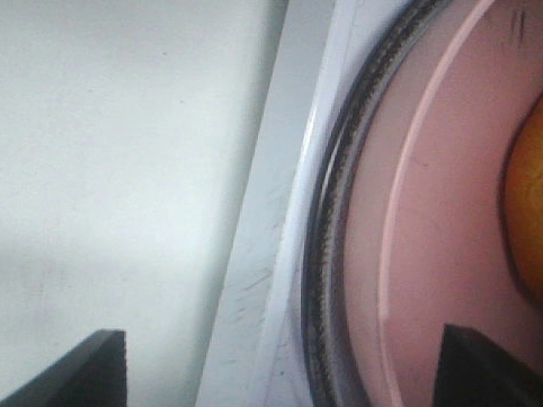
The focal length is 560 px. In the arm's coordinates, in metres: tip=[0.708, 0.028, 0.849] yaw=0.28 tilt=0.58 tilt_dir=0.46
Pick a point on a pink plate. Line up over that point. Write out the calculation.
Pink plate: at (453, 256)
Going straight down, the gripper lands at: (129, 252)
Offset right in the picture ≈ 0.102 m
Offset up in the picture ≈ -0.003 m
Picture right, in the arm's axes = (cos(yaw), sin(yaw)) = (cos(0.28), sin(0.28)) = (0.961, 0.276)
Picture up, in the arm's axes = (-sin(yaw), cos(yaw)) = (-0.276, 0.961)
Move = offset right · picture right + offset up · picture up = 0.102 · (0.961, 0.276) + (-0.003) · (-0.276, 0.961) = (0.099, 0.025) m
New position = tip + move = (0.708, 0.028) + (0.099, 0.025) = (0.807, 0.053) m
Length of the move = √(0.099² + 0.025²) = 0.102 m
Lined up already (within 0.02 m)? 0.102 ≥ 0.02, so no
